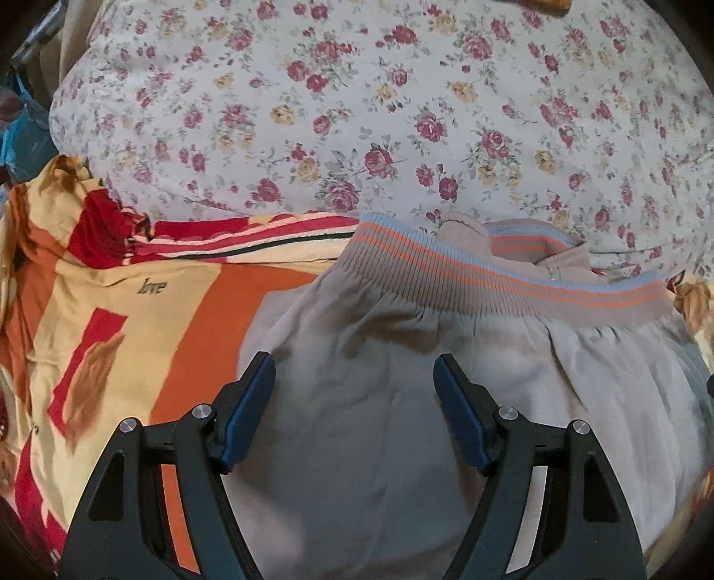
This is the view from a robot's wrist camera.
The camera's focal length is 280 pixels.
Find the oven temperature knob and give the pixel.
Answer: I can't find the oven temperature knob in this picture.
At which pixel can you see the jacket, and how far away, in centimeters?
Answer: column 402, row 424, 11 cm
